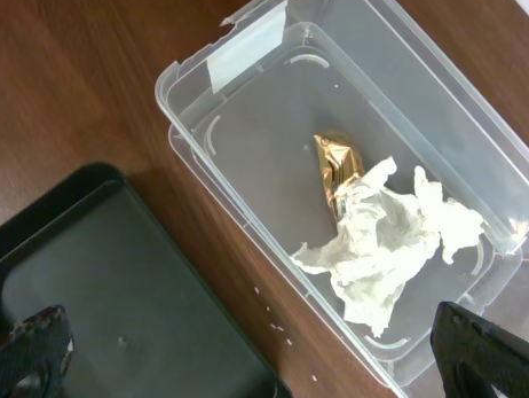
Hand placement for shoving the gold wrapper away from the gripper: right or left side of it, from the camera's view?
left

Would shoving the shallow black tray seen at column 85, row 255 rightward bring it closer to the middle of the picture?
yes

